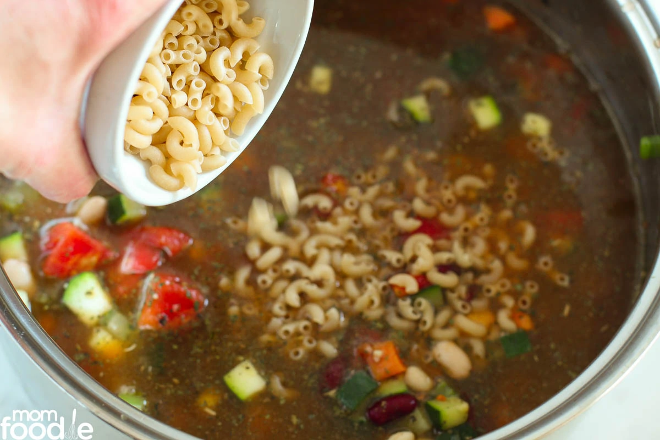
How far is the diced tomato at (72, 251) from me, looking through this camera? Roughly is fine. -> 33 cm
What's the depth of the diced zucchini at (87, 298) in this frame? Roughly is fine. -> 32 cm
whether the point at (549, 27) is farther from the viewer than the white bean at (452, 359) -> Yes
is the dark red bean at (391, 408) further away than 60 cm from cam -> No
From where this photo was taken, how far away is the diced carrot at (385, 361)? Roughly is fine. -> 32 cm
